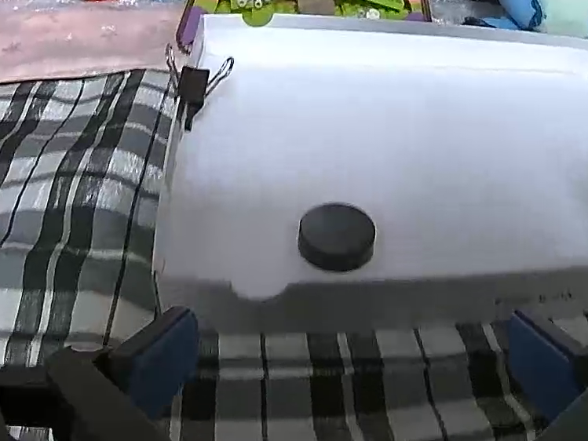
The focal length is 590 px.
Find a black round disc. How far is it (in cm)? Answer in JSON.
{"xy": [335, 234], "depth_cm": 25.1}
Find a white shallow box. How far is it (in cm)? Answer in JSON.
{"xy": [518, 170], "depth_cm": 32.0}
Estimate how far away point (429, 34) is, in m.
0.393
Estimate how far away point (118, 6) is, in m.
0.421
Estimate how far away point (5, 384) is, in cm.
7.8
